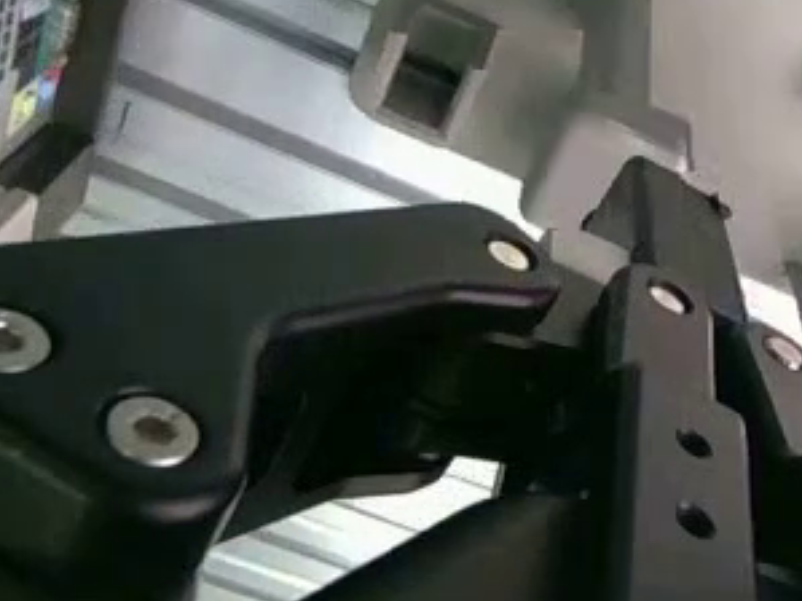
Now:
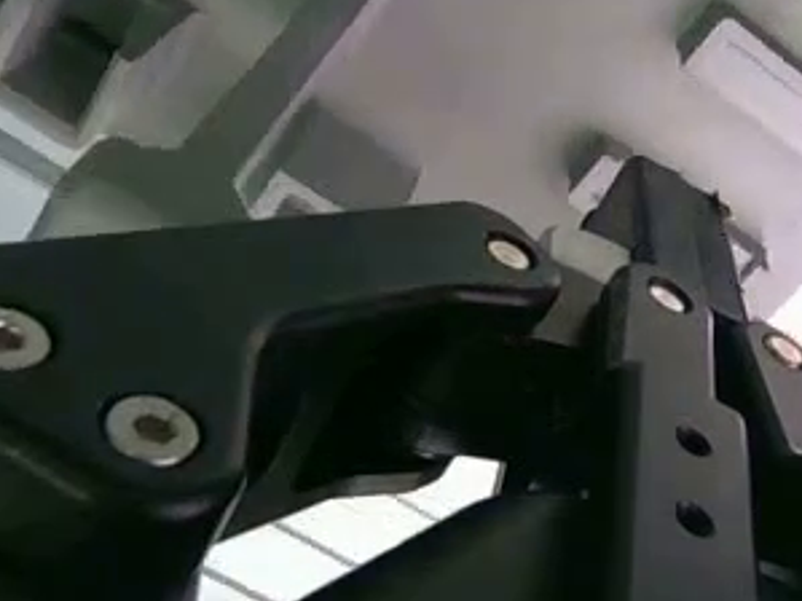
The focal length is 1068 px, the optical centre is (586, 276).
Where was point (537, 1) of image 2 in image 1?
out of view
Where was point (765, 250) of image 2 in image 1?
out of view
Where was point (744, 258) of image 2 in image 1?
out of view
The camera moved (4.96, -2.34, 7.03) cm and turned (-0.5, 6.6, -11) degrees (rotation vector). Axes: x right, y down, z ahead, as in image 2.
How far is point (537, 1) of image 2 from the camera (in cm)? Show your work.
Match in image 1: out of view, so can't triangulate
Depth by eye ≈ 26.7 cm
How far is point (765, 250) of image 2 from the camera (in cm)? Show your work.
Match in image 1: out of view, so can't triangulate
Depth by eye ≈ 30.2 cm
